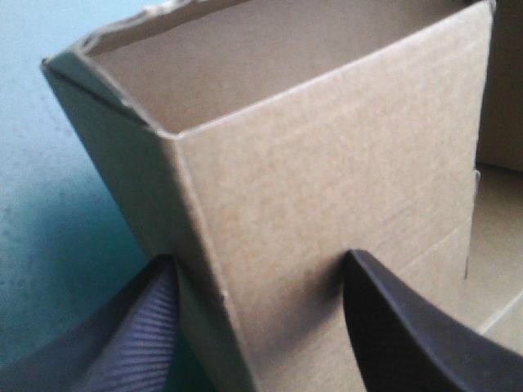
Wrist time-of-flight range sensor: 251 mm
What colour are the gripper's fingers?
The gripper's fingers are dark grey or black.
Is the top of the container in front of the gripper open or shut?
It is open.
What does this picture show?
A plain cardboard box close to two dark gripper fingers, with a blue-green surface on the left.
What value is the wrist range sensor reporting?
251 mm
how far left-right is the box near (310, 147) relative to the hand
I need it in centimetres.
1.1 centimeters to the right.
